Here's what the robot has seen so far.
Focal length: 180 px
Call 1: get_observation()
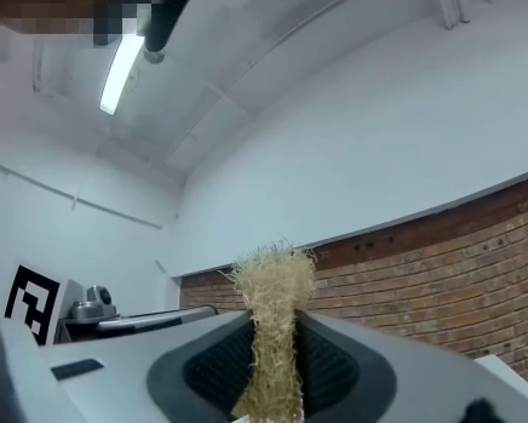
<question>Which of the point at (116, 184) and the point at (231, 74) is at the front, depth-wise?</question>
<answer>the point at (231, 74)</answer>
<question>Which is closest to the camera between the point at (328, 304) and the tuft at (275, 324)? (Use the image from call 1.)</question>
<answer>the tuft at (275, 324)</answer>
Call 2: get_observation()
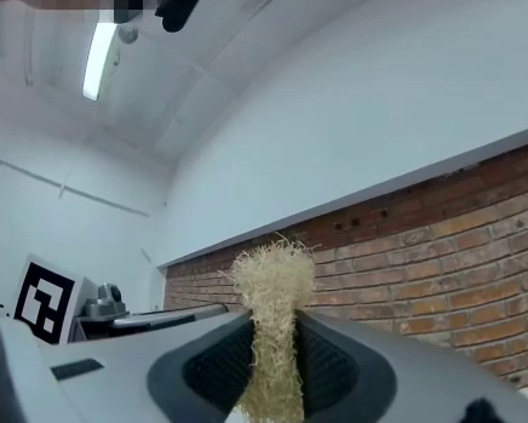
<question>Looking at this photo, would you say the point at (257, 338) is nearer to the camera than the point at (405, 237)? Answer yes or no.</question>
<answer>yes</answer>
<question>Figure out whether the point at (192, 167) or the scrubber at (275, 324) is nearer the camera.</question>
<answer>the scrubber at (275, 324)</answer>
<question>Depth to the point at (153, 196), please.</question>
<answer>2.6 metres</answer>
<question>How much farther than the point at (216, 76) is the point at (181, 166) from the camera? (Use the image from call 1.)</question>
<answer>1.1 metres</answer>
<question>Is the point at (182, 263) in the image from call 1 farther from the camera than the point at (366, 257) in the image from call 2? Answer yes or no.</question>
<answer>yes</answer>
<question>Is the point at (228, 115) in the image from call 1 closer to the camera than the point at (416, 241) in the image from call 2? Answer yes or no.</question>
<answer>no</answer>
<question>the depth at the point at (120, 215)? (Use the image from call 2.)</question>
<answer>2.2 metres</answer>
